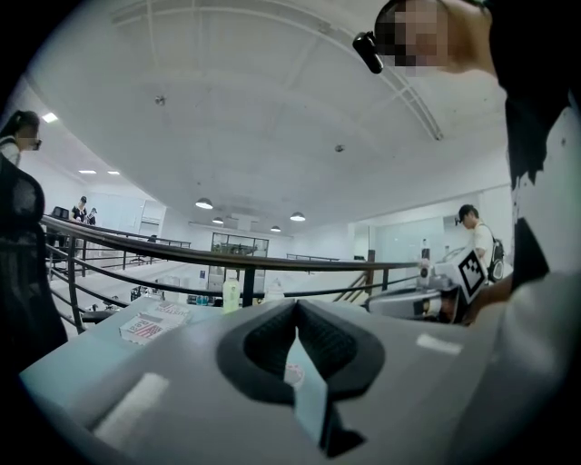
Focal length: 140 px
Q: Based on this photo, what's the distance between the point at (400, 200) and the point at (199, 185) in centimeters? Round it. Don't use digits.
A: Six hundred fifty-nine centimetres.
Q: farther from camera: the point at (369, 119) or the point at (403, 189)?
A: The point at (403, 189).
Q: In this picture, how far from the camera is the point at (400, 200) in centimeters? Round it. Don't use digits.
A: Two hundred sixty-one centimetres.
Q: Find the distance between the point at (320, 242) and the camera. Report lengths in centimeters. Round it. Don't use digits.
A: Five hundred sixty-two centimetres.
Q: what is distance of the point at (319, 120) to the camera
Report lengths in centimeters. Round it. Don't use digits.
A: Two hundred twenty-two centimetres.
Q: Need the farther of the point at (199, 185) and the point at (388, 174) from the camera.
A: The point at (199, 185).
